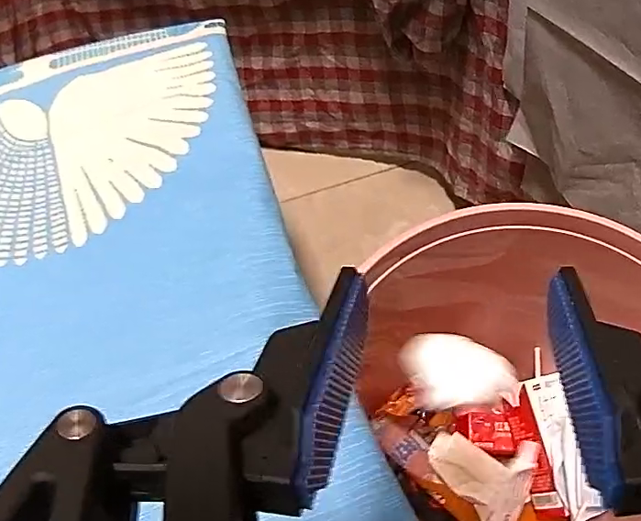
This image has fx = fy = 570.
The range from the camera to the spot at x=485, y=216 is 344 millimetres.
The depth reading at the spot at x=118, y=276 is 289 millimetres.
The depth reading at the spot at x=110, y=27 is 696 millimetres.
